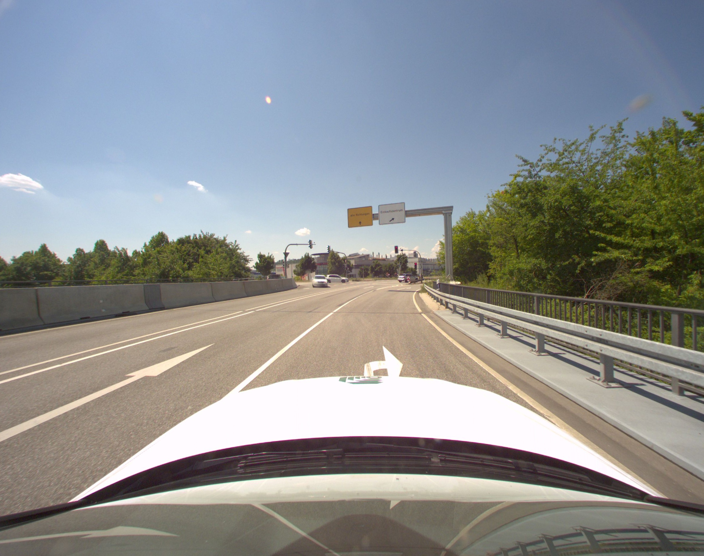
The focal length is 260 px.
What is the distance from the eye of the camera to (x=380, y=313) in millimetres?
11028

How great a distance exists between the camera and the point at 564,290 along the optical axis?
14.0 m

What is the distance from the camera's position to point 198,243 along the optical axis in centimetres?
2972

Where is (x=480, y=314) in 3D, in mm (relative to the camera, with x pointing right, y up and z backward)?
(3489, -1066, -7453)

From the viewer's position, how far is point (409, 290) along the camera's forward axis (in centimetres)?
2786

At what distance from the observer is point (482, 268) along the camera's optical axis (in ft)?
102

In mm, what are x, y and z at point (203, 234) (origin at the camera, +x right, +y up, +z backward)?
(-18808, 5064, -32204)

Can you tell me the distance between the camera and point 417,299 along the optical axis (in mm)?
17405

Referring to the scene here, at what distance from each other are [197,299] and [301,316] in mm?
7855

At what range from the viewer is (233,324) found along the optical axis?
8394 millimetres

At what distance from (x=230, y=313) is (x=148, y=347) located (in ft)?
17.6

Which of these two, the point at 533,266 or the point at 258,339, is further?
the point at 533,266

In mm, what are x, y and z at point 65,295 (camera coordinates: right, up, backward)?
(-9597, -610, -8666)

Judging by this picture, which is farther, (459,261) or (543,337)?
(459,261)

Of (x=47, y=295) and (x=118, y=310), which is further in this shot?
(x=118, y=310)

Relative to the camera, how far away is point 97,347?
18.8 feet

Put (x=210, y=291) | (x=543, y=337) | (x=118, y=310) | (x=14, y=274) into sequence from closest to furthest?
(x=543, y=337) → (x=118, y=310) → (x=210, y=291) → (x=14, y=274)

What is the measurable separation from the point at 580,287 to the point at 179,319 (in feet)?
61.5

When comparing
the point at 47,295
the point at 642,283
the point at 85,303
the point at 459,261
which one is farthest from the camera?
the point at 459,261

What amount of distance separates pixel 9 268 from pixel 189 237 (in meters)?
31.3

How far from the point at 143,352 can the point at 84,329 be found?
4.22 metres

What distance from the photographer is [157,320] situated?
9444 mm

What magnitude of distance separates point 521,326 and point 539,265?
12.0 m
